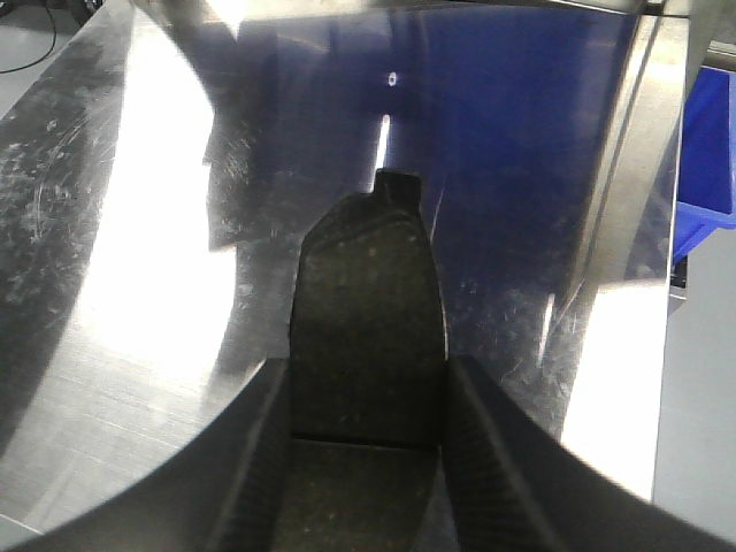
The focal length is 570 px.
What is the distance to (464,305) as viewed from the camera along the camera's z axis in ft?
1.117

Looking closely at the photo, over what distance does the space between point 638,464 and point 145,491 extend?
315mm

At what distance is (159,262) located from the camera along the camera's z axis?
372 millimetres

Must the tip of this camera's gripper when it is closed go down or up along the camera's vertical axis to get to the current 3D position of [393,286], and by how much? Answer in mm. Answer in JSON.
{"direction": "up", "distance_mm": 24}

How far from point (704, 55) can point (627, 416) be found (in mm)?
353

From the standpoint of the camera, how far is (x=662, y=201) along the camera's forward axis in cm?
39.8

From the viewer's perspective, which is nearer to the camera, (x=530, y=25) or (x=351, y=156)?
(x=351, y=156)

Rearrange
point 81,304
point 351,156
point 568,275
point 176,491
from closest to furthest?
point 176,491 < point 81,304 < point 568,275 < point 351,156

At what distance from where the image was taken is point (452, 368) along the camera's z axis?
0.099m

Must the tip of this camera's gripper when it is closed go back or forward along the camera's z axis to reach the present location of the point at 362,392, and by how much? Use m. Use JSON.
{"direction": "back", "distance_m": 0.041}

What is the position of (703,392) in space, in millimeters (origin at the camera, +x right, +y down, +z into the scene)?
(627, 249, 1066)

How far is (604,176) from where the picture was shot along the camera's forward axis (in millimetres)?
416

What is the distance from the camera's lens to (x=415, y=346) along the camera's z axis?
92mm

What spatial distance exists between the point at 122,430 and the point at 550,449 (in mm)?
273

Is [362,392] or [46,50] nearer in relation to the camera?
[362,392]

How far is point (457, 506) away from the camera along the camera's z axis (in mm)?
102

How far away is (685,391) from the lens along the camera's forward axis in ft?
3.527

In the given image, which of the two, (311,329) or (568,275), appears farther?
(568,275)

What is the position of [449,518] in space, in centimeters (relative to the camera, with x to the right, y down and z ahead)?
(4.0, 12.4, 27.3)

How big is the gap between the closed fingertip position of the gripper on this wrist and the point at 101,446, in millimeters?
231

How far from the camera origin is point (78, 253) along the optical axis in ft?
1.461

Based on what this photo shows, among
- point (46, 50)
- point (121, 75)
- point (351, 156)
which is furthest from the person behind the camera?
point (46, 50)

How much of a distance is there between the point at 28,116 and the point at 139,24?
15.4 centimetres

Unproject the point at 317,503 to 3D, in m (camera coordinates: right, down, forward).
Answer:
(-0.010, 0.049, 0.115)

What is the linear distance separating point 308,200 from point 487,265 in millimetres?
132

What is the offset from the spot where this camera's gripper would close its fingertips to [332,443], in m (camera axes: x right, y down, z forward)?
(-0.007, 0.006, -0.008)

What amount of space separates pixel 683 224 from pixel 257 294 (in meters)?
0.732
